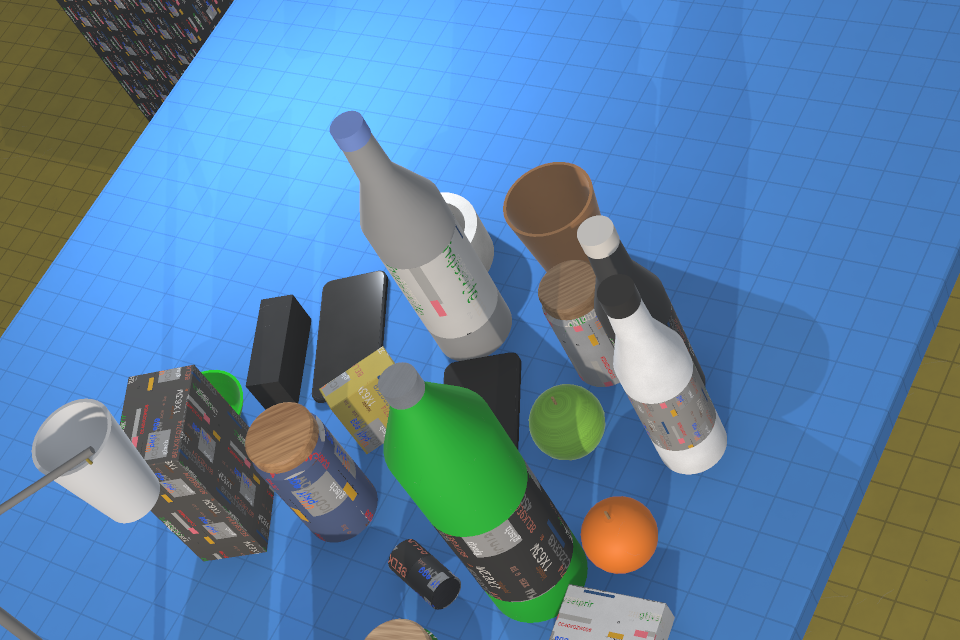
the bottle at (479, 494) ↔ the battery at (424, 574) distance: 0.21 m
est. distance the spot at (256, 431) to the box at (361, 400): 0.11 m
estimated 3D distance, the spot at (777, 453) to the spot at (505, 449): 0.28 m
